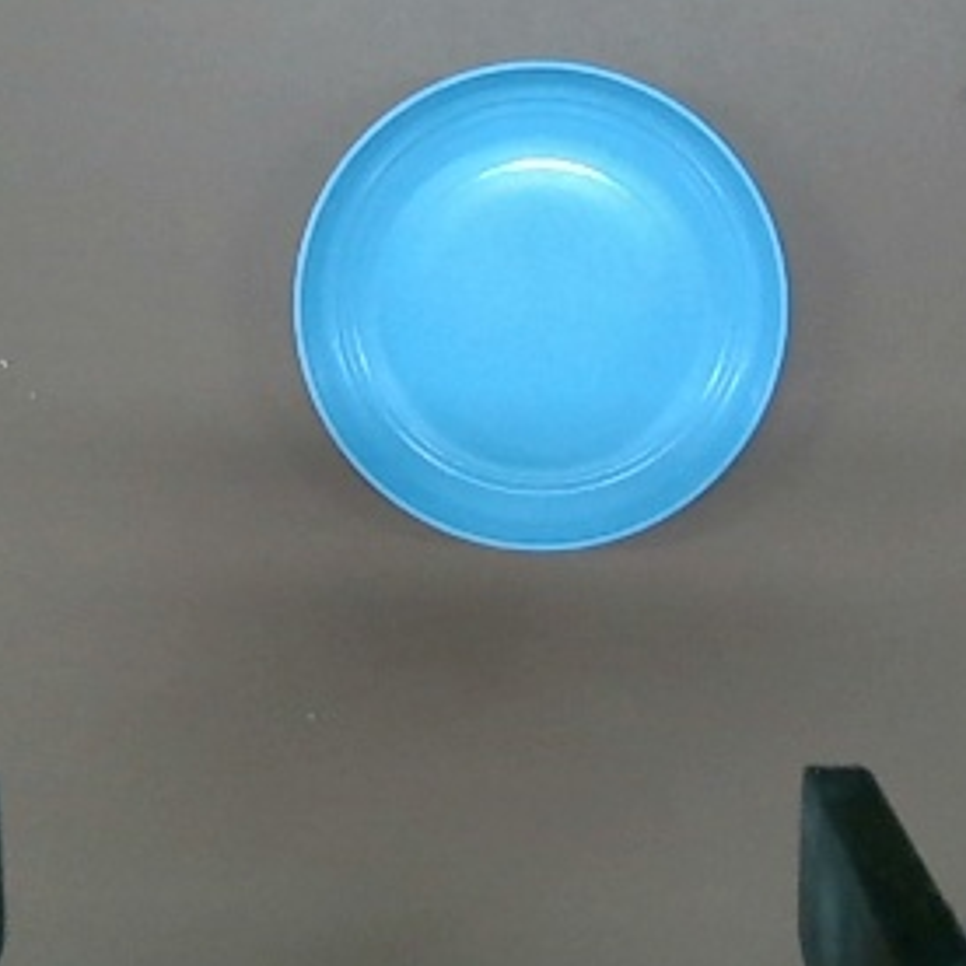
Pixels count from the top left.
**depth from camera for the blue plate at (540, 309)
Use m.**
0.561 meters.

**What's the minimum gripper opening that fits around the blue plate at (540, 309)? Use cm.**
19.9 centimeters.

